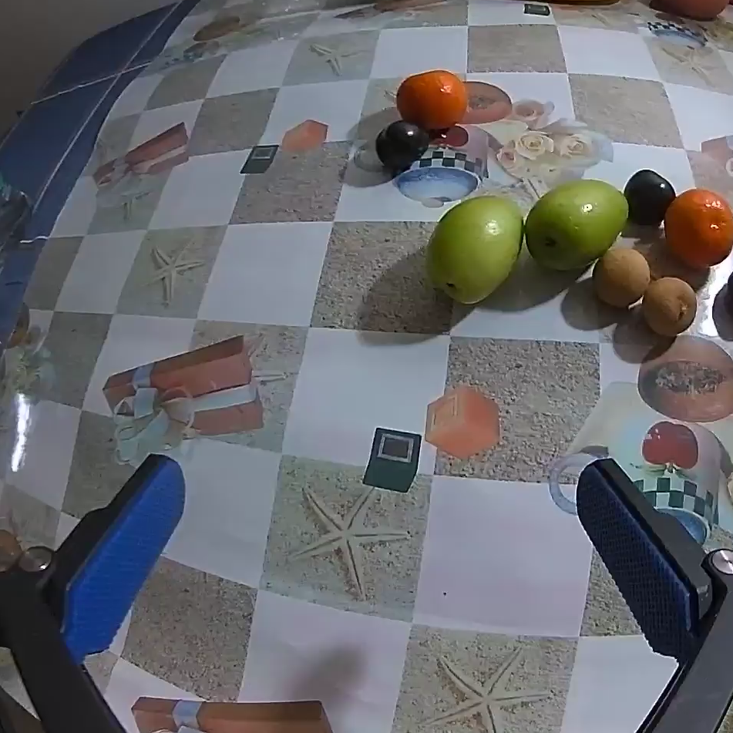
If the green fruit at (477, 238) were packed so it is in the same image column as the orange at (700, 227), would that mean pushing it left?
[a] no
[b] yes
a
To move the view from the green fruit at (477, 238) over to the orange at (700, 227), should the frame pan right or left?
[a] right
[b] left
a
